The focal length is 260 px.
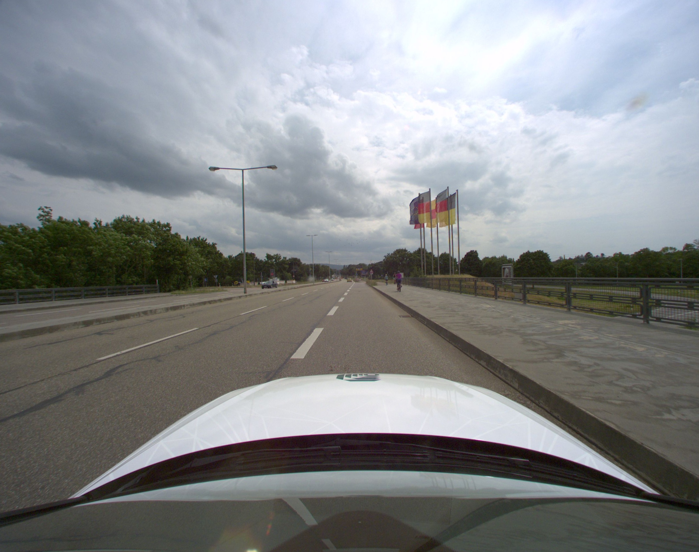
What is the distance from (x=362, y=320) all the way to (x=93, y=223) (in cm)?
3899

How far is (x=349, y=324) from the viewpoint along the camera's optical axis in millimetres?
8565

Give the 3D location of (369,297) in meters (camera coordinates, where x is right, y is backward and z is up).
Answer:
(1.15, -19.40, -1.69)

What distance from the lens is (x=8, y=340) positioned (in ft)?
20.6

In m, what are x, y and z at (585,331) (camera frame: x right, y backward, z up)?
(4.95, -5.60, -1.21)

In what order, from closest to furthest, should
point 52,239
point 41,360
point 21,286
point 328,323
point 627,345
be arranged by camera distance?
point 627,345 → point 41,360 → point 328,323 → point 21,286 → point 52,239

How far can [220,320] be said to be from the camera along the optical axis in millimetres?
9498

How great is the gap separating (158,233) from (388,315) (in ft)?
117

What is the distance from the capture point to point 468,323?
7.13 m

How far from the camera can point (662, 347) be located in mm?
4350

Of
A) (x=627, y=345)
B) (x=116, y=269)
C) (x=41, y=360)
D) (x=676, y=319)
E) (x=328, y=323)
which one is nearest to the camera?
(x=627, y=345)

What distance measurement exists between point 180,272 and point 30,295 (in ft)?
64.5

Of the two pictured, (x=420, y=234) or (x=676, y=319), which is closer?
(x=676, y=319)

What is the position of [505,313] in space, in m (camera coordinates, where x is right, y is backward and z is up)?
(4.84, -8.40, -1.24)

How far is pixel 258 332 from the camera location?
24.2 ft

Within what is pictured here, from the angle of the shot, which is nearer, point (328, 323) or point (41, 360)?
point (41, 360)

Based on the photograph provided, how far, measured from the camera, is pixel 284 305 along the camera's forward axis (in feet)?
46.9

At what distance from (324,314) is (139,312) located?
7.13 m

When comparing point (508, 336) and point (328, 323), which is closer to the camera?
point (508, 336)

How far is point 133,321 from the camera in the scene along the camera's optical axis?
9.21 meters

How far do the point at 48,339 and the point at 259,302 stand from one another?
9.47 meters

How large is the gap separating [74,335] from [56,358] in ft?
8.75

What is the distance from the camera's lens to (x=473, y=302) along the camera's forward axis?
39.2 feet
